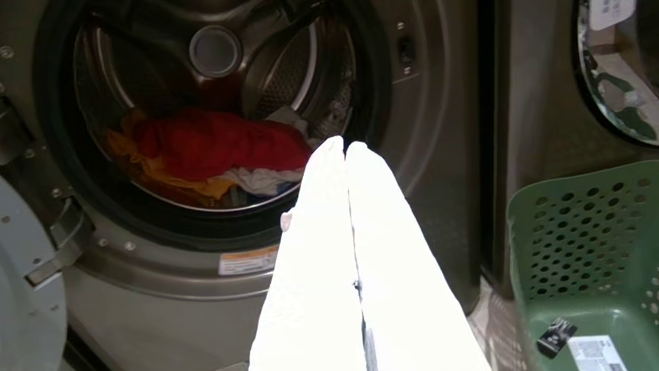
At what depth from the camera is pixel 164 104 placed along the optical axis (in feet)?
3.312

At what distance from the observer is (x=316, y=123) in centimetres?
105.8

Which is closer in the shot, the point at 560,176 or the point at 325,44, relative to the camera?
the point at 560,176

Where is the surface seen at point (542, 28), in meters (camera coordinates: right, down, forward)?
(0.264, -0.196, 0.571)

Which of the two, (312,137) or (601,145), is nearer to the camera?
(601,145)

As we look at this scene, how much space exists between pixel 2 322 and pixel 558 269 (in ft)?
2.761

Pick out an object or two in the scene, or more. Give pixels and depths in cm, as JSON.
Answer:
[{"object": "laundry", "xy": [216, 144], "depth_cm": 91.4}]

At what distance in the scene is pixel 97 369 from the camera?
29.04 inches

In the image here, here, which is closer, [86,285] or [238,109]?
[86,285]

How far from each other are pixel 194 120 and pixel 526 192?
674 millimetres

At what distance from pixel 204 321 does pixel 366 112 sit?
1.300 feet

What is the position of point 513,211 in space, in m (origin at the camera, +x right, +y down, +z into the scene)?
(0.282, 0.041, 0.703)

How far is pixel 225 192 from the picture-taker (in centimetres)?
90.5

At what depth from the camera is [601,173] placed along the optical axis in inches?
28.07

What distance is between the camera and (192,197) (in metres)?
0.905

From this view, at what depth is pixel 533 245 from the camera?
76.4cm

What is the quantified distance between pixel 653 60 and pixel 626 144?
5.18 inches

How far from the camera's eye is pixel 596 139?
68.1 centimetres
